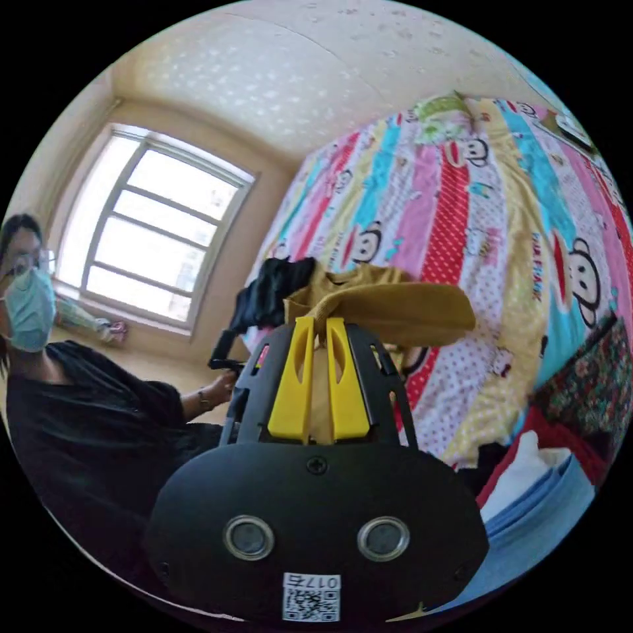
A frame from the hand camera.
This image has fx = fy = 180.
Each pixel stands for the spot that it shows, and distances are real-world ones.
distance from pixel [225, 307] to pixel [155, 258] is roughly 94.9 centimeters
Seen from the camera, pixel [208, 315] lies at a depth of 172.0 centimeters.
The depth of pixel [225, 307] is 179.0 centimeters.
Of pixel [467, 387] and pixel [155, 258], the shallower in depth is pixel [467, 387].
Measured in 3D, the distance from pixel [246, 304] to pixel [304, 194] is 84.1 centimeters.
